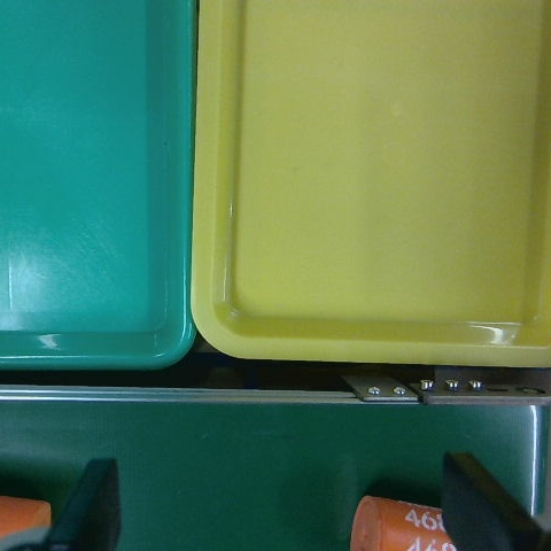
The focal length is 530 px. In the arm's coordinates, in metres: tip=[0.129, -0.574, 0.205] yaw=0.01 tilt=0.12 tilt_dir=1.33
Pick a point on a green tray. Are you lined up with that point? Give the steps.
Green tray: at (30, 129)
Going straight down, the gripper lands at: (248, 359)
Offset right in the picture ≈ -0.139 m
Offset up in the picture ≈ 0.157 m
Picture right, in the arm's axes = (cos(yaw), sin(yaw)) = (cos(0.01), sin(0.01)) = (1.000, 0.010)
Picture up, in the arm's axes = (-sin(yaw), cos(yaw)) = (-0.010, 1.000)
Move = offset right × picture right + offset up × picture up = -0.139 × (1.000, 0.010) + 0.157 × (-0.010, 1.000) = (-0.141, 0.156) m
Target = tip + move = (0.129, -0.574) + (-0.141, 0.156) = (-0.012, -0.418) m
Distance to move = √((-0.141)² + 0.156²) = 0.210 m
Lined up (within 0.02 m)? 0.210 ≥ 0.02, so no
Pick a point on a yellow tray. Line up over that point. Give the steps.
Yellow tray: at (400, 155)
Going straight down, the gripper lands at: (248, 359)
Offset right in the picture ≈ 0.104 m
Offset up in the picture ≈ 0.135 m
Picture right, in the arm's axes = (cos(yaw), sin(yaw)) = (cos(0.01), sin(0.01)) = (1.000, 0.010)
Picture up, in the arm's axes = (-sin(yaw), cos(yaw)) = (-0.010, 1.000)
Move = offset right × picture right + offset up × picture up = 0.104 × (1.000, 0.010) + 0.135 × (-0.010, 1.000) = (0.103, 0.136) m
Target = tip + move = (0.129, -0.574) + (0.103, 0.136) = (0.232, -0.438) m
Distance to move = √(0.103² + 0.136²) = 0.171 m
Lined up before moving (within 0.02 m)? 0.171 ≥ 0.02, so no
